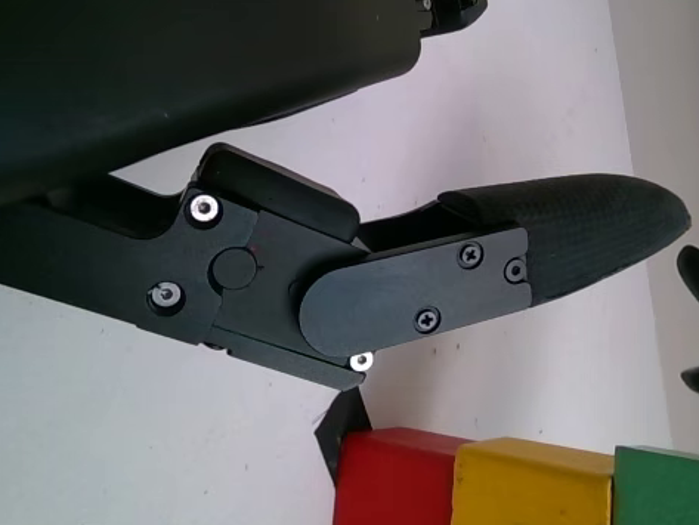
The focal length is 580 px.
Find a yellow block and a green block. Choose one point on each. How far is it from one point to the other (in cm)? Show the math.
Yellow block: pixel (526, 497), depth ≈ 16.4 cm
Green block: pixel (682, 505), depth ≈ 14.6 cm
Offset in the image plane ≈ 3.5 cm
Depth offset = 16.4 - 14.6 = 1.8 cm
Total distance = sqrt(offset in the image plane^2 + depth offset^2) = sqrt(3.5^2 + 1.8^2) = 3.9 cm
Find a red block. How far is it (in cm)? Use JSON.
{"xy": [395, 471], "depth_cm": 18.8}
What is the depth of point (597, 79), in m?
0.45
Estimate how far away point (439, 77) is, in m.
0.27
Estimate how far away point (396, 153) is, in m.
0.24
